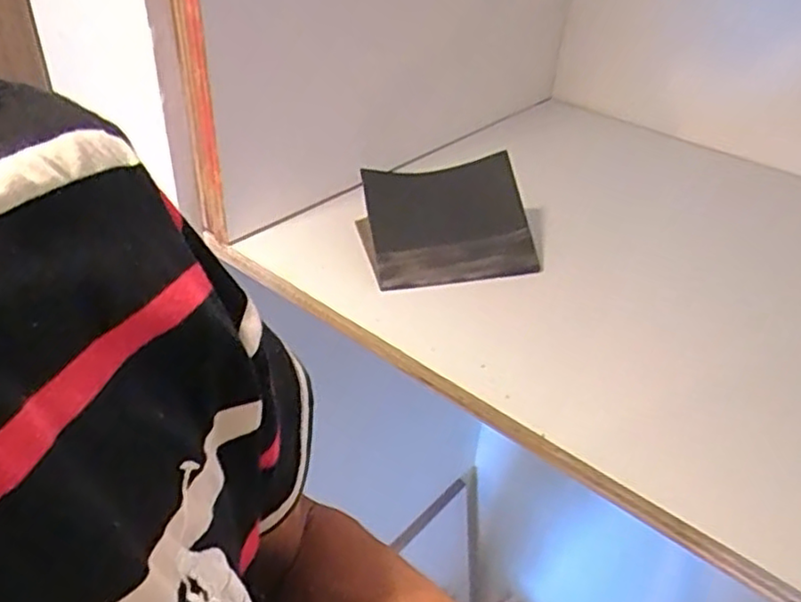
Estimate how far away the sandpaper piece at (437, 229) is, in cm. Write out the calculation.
Endpoints: (358, 233), (524, 211)
Physical size: about 14.1 cm
Size in the image = sqrt((524 - 358)^2 + (233 - 211)^2) = 167 px
Focal length: about 660 px
Depth = focal length * physical size / size in the image = 660 * 14.1 / 167 = 55.7 cm
